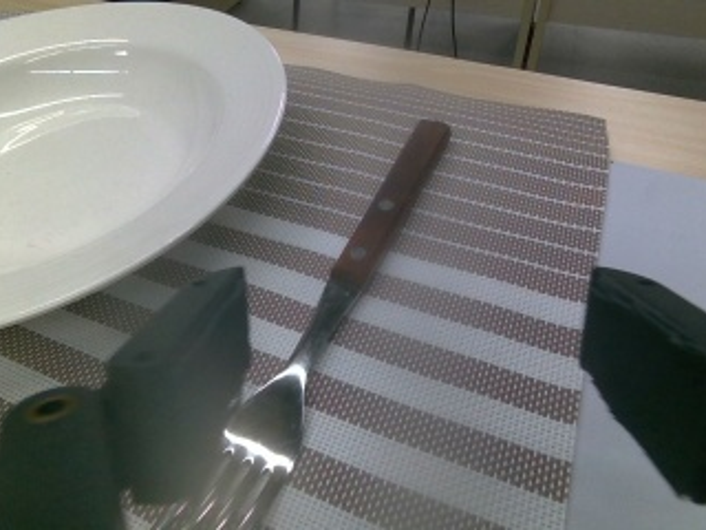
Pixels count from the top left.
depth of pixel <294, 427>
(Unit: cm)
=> It's roughly 14.2 cm from the lens.
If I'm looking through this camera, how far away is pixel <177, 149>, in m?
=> Pixel <177, 149> sits about 0.216 m away.
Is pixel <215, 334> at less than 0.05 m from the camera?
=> No
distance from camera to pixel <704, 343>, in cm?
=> It's 6.6 cm away.
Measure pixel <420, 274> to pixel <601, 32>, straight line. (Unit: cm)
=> My estimate is 122.6 cm.
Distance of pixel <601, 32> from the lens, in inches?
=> Roughly 43.6 in.
